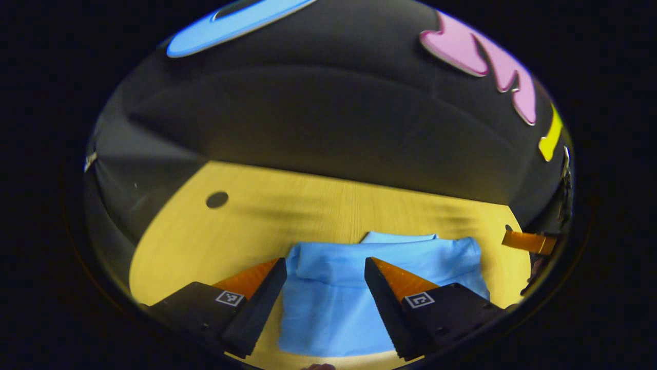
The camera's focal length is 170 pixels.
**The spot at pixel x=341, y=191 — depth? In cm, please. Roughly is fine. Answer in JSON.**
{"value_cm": 37}

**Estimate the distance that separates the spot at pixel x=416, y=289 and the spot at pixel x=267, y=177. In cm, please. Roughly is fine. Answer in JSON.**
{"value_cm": 38}

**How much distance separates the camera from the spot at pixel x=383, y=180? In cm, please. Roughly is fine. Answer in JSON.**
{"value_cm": 36}

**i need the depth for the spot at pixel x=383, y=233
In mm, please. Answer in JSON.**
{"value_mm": 284}

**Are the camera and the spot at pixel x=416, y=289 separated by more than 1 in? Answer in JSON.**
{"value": true}

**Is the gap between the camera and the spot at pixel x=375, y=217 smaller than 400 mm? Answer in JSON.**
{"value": true}

